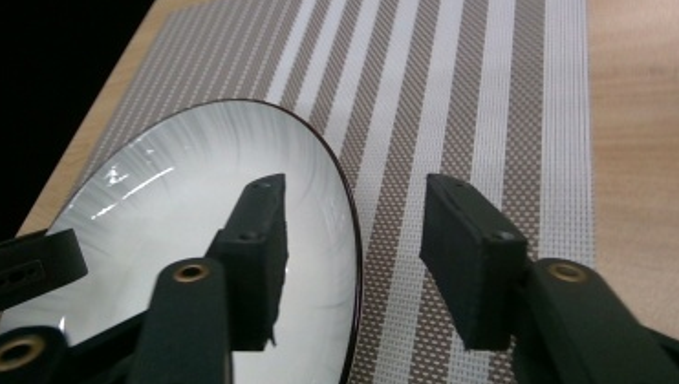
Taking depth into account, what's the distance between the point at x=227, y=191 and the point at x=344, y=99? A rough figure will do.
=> 7 centimetres
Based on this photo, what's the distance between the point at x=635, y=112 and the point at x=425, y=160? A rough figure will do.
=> 7 centimetres
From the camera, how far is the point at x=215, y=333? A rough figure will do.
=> 5 centimetres
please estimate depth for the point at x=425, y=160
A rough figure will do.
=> 16 centimetres
